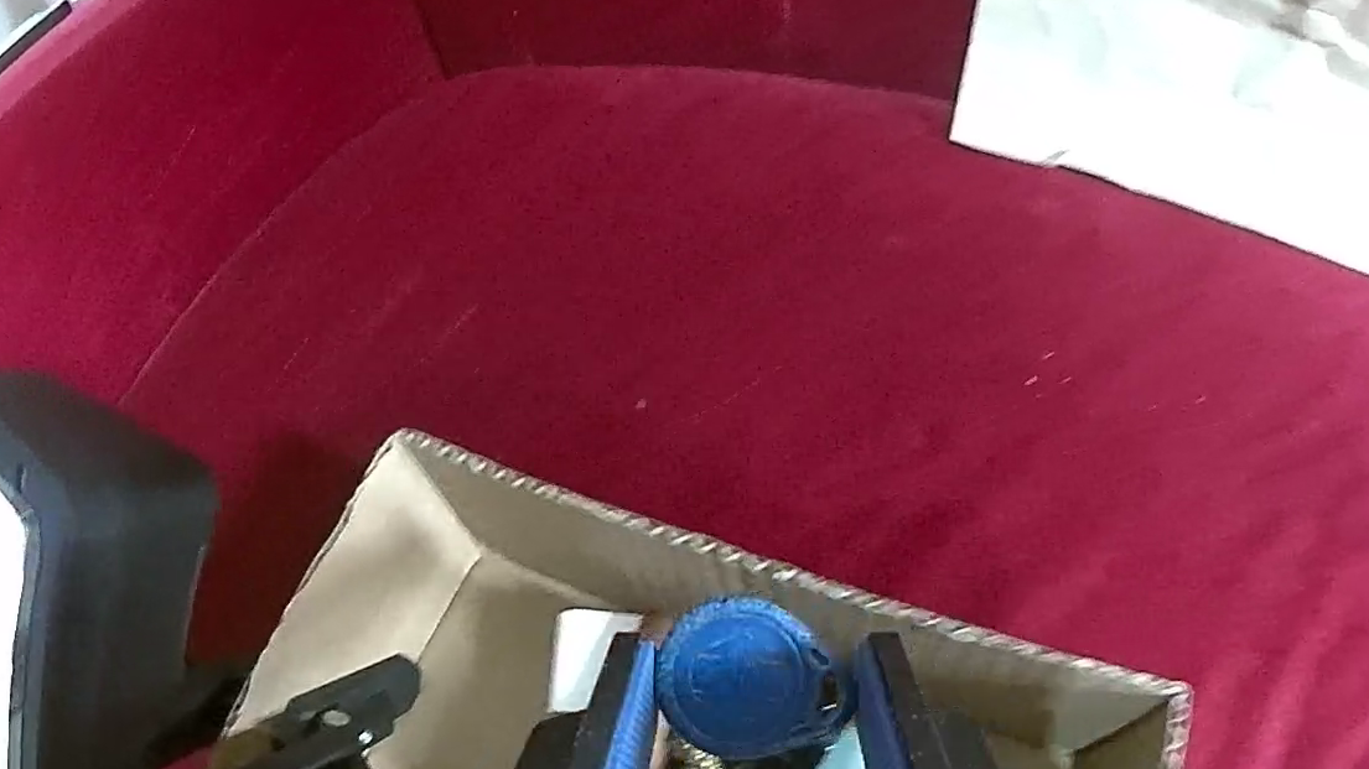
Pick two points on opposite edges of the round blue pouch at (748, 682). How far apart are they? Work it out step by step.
Physical span ≈ 2.7 cm
Edges: (734, 597), (761, 758)
Span in pixels = sqrt((761 - 734)^2 + (758 - 597)^2) = 163 px
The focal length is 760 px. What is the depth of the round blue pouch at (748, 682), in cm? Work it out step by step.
Depth = focal length * physical span / span in pixels = 760 * 2.7 / 163 = 12.6 cm
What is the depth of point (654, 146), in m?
0.37
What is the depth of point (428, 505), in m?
0.21
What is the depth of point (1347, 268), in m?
0.29
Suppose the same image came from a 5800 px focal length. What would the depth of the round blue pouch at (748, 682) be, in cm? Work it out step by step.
Depth = focal length * physical span / span in pixels = 5800 * 2.7 / 163 = 96.1 cm
